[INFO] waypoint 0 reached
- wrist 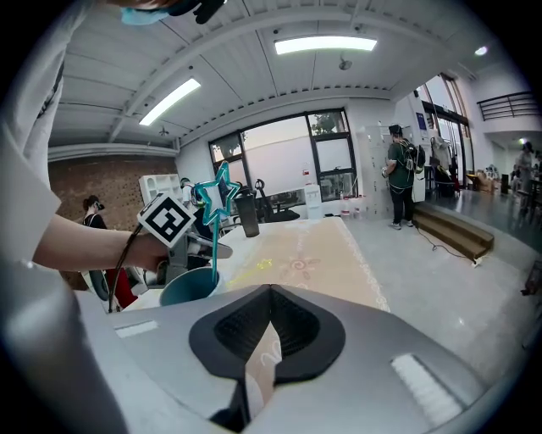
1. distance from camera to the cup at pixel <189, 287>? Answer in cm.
15.4 centimeters.
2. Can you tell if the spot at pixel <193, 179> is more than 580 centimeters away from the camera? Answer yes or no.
No.
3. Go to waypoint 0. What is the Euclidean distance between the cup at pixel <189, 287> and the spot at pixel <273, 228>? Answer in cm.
50.6 centimeters.
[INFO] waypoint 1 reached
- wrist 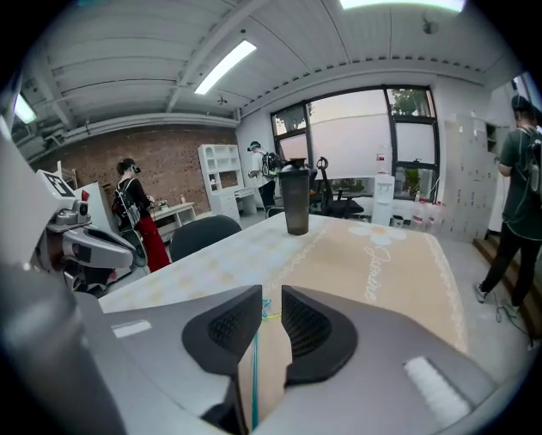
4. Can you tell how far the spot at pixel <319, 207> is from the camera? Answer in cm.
222.7 centimeters.
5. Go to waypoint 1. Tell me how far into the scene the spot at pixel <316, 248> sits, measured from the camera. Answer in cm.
31.2 centimeters.
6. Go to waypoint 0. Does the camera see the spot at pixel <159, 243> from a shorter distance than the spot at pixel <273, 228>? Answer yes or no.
Yes.
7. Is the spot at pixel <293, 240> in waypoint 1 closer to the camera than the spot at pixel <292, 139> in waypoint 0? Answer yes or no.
Yes.
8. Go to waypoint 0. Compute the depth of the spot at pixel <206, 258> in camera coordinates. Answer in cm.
23.3 centimeters.
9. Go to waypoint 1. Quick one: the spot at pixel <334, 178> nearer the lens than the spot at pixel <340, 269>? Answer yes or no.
No.
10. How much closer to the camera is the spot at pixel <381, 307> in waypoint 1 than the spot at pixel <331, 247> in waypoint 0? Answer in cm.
23.2 centimeters.
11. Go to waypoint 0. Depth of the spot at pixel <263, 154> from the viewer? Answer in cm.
296.4 centimeters.
